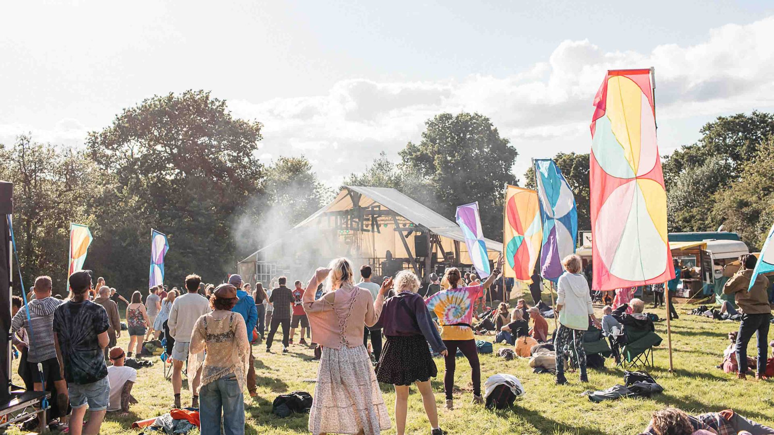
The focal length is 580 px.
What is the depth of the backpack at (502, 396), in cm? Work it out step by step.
Edge pixels: (486, 397), (516, 397)
Physical size ≈ 31.5 cm
Size in pixels = 516 − 486 = 30 px
Distance = focal length × physical size / size in pixels = 580 × 31.5 / 30 = 609.0 cm
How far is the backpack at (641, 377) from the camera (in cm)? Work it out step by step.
Edge pixels: (624, 384), (654, 380)
Physical size ≈ 34.2 cm
Size in pixels = √((654 − 624)² + (384 − 380)²) = 30 px
Distance = focal length × physical size / size in pixels = 580 × 34.2 / 30 = 661.2 cm
